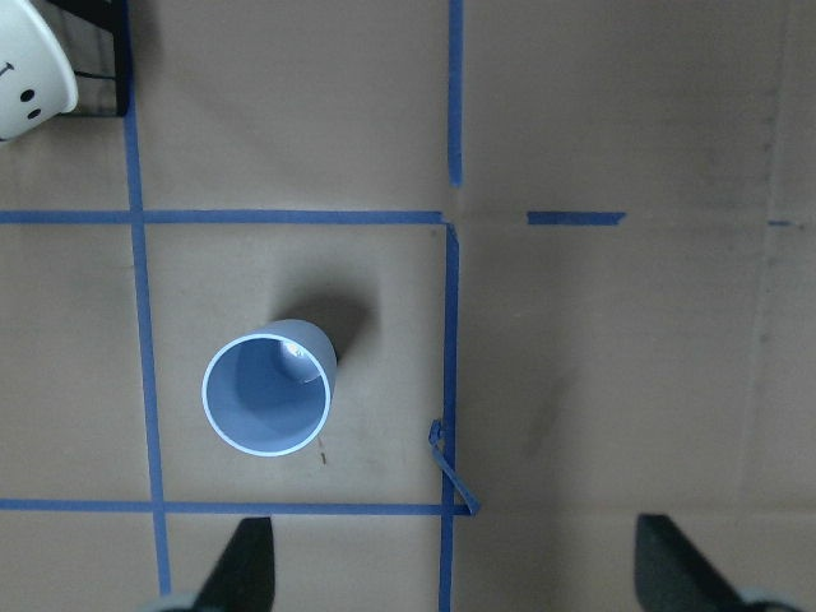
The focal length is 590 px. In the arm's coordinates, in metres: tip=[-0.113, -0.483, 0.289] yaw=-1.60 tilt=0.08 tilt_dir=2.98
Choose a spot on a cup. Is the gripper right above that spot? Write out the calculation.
Cup: pixel (268, 388)
Where the gripper would land: (431, 308)
Offset right in the picture: about -0.125 m
Offset up in the picture: about -0.056 m
Picture right, in the arm's axes = (cos(yaw), sin(yaw)) = (cos(-1.60), sin(-1.60)) = (-0.029, -1.000)
Picture up, in the arm's axes = (-sin(yaw), cos(yaw)) = (1.000, -0.029)
Move = offset right * picture right + offset up * picture up = -0.125 * (-0.029, -1.000) + (-0.056) * (1.000, -0.029) = (-0.052, 0.127) m
New position = tip + move = (-0.113, -0.483) + (-0.052, 0.127) = (-0.165, -0.356) m
Length of the move = sqrt((-0.052)^2 + 0.127^2) = 0.137 m
Lined up (within 0.02 m)? 0.137 >= 0.02, so no
